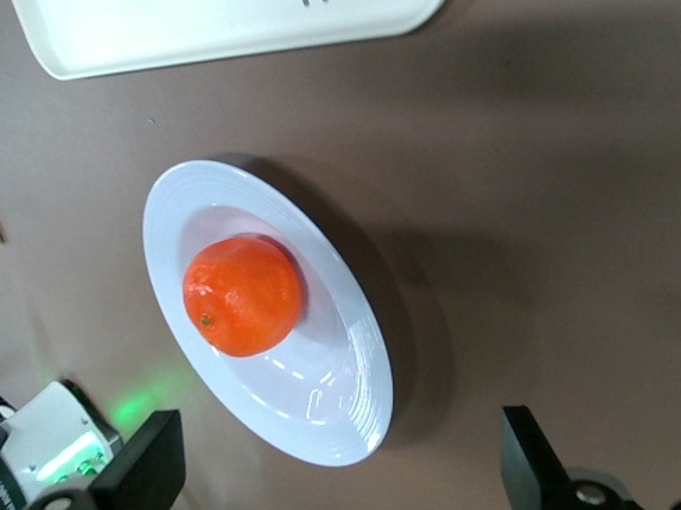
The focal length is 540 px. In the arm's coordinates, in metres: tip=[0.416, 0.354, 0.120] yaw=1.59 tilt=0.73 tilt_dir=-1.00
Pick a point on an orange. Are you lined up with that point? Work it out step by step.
Orange: pixel (244, 296)
Going straight down, the gripper lands at: (510, 251)
Gap right in the image ≈ -0.136 m
Gap up in the image ≈ -0.052 m
Image right, in the arm's axes = (cos(yaw), sin(yaw)) = (cos(1.59), sin(1.59)) = (-0.019, 1.000)
Image up, in the arm's axes = (-sin(yaw), cos(yaw)) = (-1.000, -0.019)
Move = gap right · image right + gap up · image up = -0.136 · (-0.019, 1.000) + (-0.052) · (-1.000, -0.019) = (0.055, -0.135) m
Target = tip + move = (0.416, 0.354) + (0.055, -0.135) = (0.471, 0.219) m
Distance to move = √(0.055² + (-0.135)²) = 0.146 m
Lined up (within 0.02 m)? 0.146 ≥ 0.02, so no
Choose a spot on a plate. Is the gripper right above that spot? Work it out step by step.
Plate: pixel (336, 399)
Going straight down, the gripper lands at: (510, 251)
Gap right in the image ≈ -0.097 m
Gap up in the image ≈ -0.133 m
Image right, in the arm's axes = (cos(yaw), sin(yaw)) = (cos(1.59), sin(1.59)) = (-0.019, 1.000)
Image up, in the arm's axes = (-sin(yaw), cos(yaw)) = (-1.000, -0.019)
Move = gap right · image right + gap up · image up = -0.097 · (-0.019, 1.000) + (-0.133) · (-1.000, -0.019) = (0.135, -0.094) m
Target = tip + move = (0.416, 0.354) + (0.135, -0.094) = (0.551, 0.260) m
Distance to move = √(0.135² + (-0.094)²) = 0.165 m
Lined up (within 0.02 m)? 0.165 ≥ 0.02, so no
